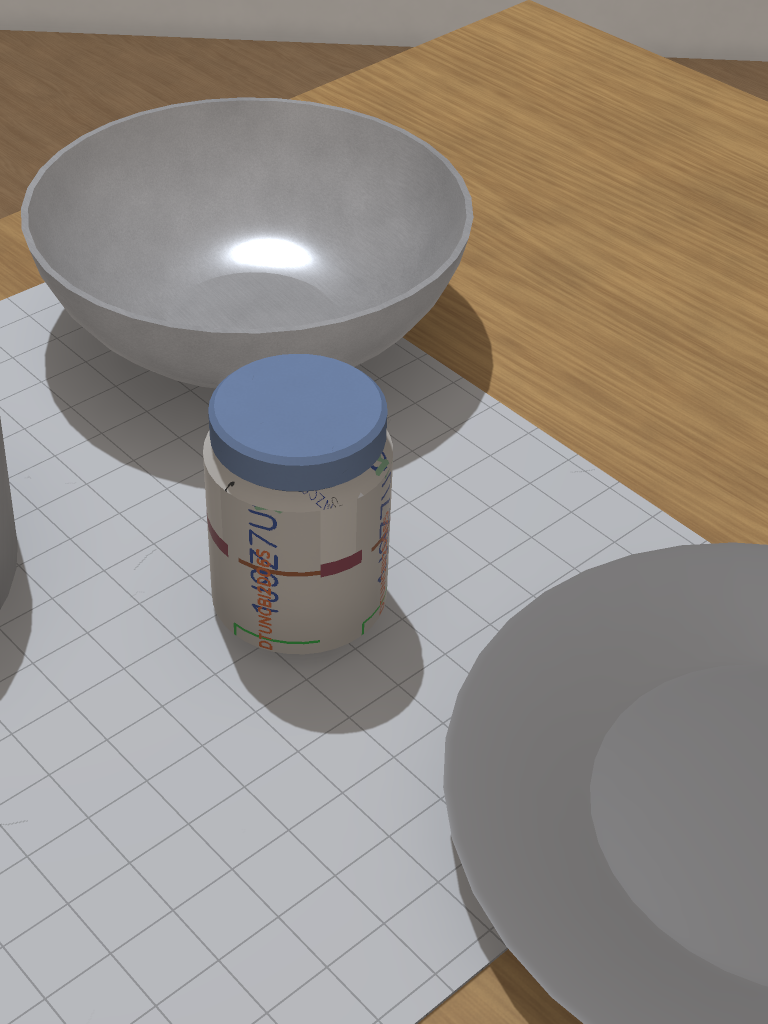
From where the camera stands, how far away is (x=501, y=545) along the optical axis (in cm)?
61.2

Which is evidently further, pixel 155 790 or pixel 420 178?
pixel 420 178

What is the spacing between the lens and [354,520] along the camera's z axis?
523mm

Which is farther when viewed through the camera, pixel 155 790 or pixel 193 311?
pixel 193 311

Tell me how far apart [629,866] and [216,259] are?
0.381 meters

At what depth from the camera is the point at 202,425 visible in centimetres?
66.2

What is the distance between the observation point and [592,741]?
532 millimetres

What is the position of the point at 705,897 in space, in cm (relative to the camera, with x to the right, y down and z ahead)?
(10.2, 12.2, 48.8)

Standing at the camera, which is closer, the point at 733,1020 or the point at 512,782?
the point at 733,1020

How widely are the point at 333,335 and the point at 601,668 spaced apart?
17.1 cm

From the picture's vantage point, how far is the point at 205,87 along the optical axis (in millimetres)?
2724

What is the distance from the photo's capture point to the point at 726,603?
0.575 m

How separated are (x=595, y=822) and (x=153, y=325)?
0.842ft

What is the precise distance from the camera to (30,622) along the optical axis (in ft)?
1.880

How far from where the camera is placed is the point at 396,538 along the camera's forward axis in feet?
2.012

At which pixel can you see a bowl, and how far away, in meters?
(246, 233), 0.755 meters

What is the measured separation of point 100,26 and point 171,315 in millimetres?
2331

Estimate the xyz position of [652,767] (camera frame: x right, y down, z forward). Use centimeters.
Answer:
(9.2, 8.7, 52.6)
